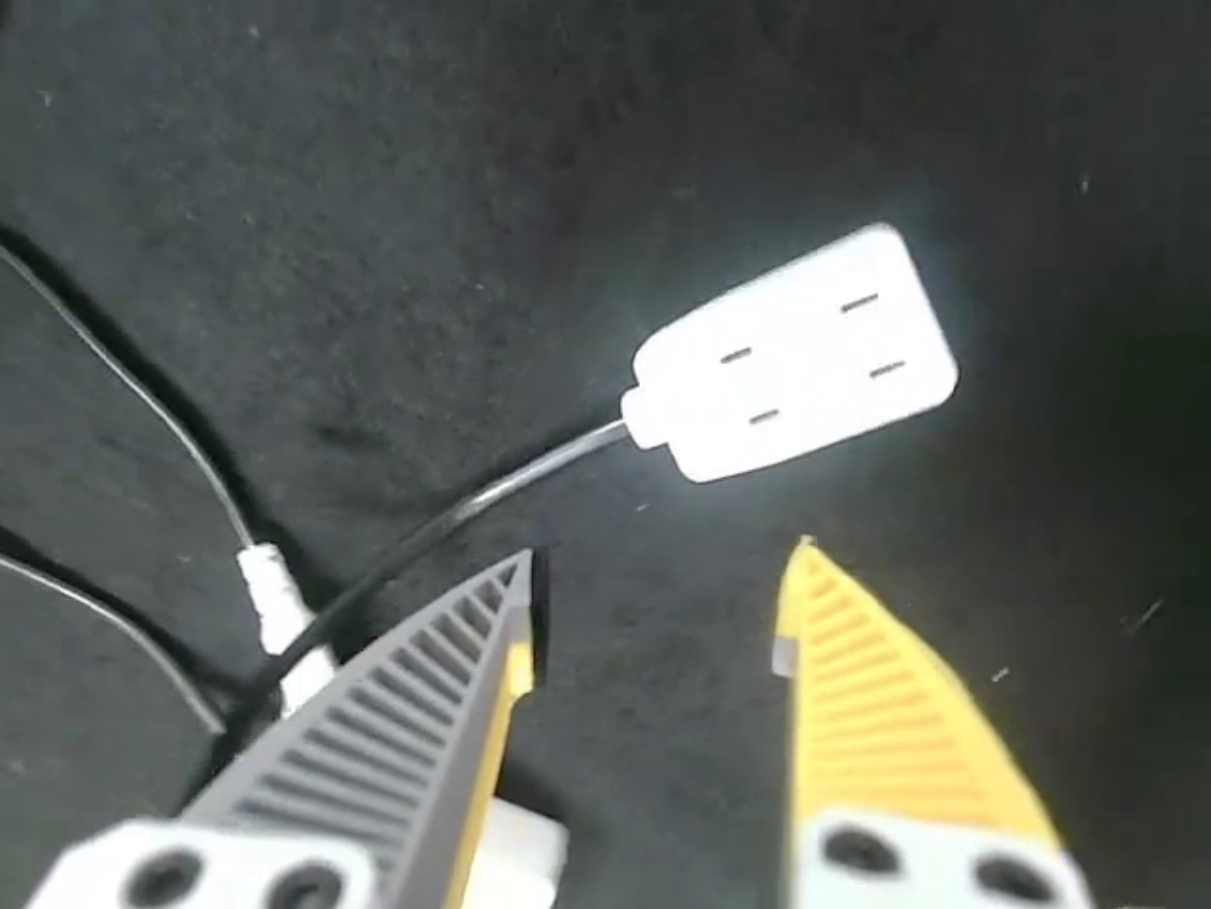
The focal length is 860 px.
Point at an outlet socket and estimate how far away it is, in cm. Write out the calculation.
Location: (795, 362)
Edges: (633, 435), (929, 304)
Size in the image = √((929 - 633)² + (435 - 304)²) = 324 px
Physical size ≈ 5.6 cm
Depth = focal length · physical size / size in the image = 860 · 5.6 / 324 = 14.9 cm
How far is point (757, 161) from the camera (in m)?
0.158
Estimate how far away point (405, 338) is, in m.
0.177
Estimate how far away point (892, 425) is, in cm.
16.5
